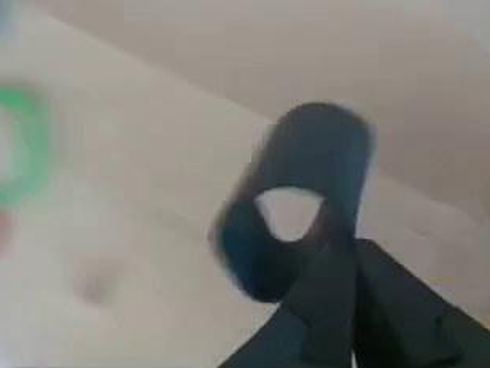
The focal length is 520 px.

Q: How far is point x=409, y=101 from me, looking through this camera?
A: ~156 mm
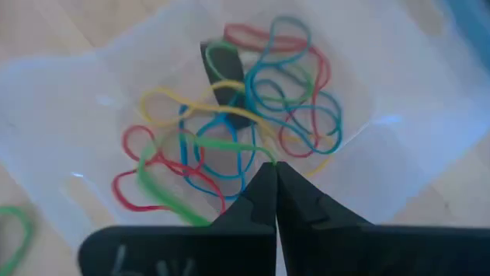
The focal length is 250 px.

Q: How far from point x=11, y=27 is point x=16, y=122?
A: ~64 mm
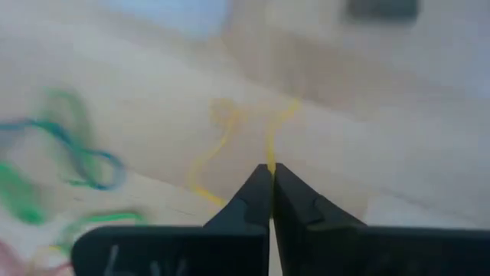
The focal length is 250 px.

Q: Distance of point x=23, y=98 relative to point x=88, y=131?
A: ~56 mm
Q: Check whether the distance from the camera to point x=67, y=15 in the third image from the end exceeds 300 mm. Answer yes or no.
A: no
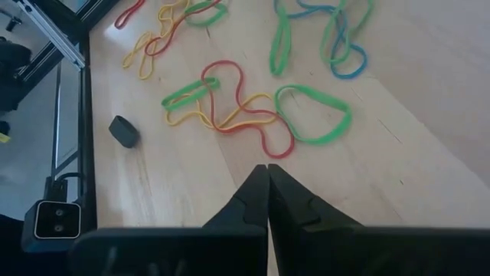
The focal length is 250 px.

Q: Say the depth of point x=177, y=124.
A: ~281 mm
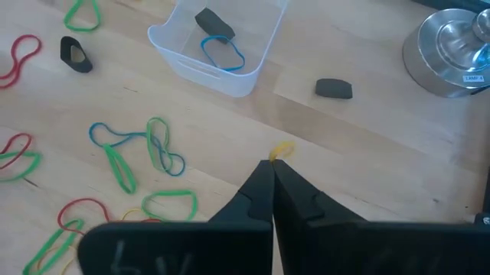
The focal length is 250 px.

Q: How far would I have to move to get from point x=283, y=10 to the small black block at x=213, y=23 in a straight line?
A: ~112 mm
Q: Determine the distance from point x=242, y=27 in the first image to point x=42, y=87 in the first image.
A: ~80 mm
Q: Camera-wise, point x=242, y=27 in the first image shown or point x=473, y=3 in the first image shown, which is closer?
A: point x=473, y=3 in the first image shown
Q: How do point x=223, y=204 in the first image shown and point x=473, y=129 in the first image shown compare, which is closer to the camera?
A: point x=473, y=129 in the first image shown
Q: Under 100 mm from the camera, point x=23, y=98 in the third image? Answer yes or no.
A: no
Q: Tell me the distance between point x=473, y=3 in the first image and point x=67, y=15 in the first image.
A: ~136 mm
